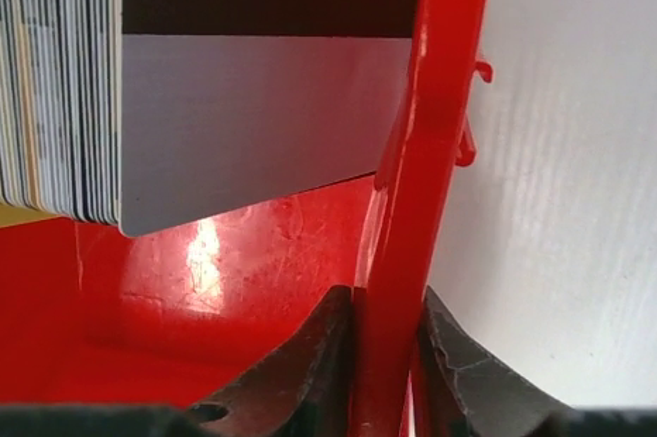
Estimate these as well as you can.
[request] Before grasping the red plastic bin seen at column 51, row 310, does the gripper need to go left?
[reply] Yes
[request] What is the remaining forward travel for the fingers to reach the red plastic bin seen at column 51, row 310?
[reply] 17 mm
